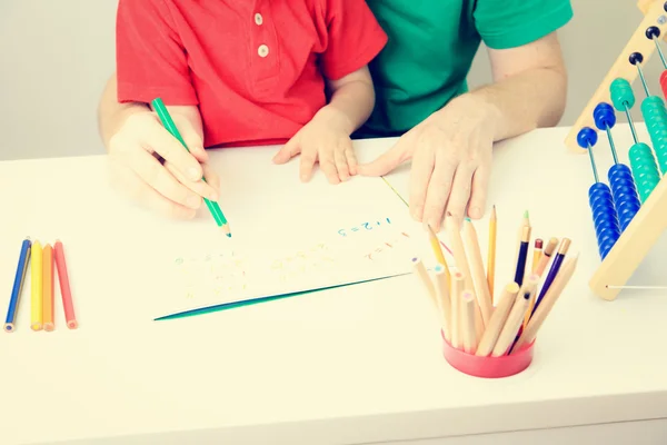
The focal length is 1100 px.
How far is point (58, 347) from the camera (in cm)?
108.5
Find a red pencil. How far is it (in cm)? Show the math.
Pixel: (65, 286)
Edges: (57, 240), (72, 328)
Span in the image = √((72 - 57)² + (328 - 240)²) = 89 px
Real span ≈ 9.3 cm
Distance = focal length · real span / span in the image = 1100 · 9.3 / 89 = 114.9 cm
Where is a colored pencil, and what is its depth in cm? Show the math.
Pixel: (180, 139)
Edges: (156, 98), (229, 236)
Span in the image = √((229 - 156)² + (236 - 98)²) = 156 px
Real span ≈ 18.7 cm
Distance = focal length · real span / span in the image = 1100 · 18.7 / 156 = 131.9 cm
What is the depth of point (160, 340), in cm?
108.8
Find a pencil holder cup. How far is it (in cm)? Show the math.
Pixel: (487, 362)
Edges: (445, 358), (529, 364)
Span in the image = √((529 - 445)² + (364 - 358)²) = 84 px
Real span ≈ 7.9 cm
Distance = focal length · real span / span in the image = 1100 · 7.9 / 84 = 103.5 cm
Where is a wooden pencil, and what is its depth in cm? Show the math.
Pixel: (463, 263)
Edges: (448, 211), (480, 335)
Span in the image = √((480 - 448)² + (335 - 211)²) = 128 px
Real span ≈ 11.9 cm
Distance = focal length · real span / span in the image = 1100 · 11.9 / 128 = 102.3 cm
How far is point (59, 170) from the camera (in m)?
1.421
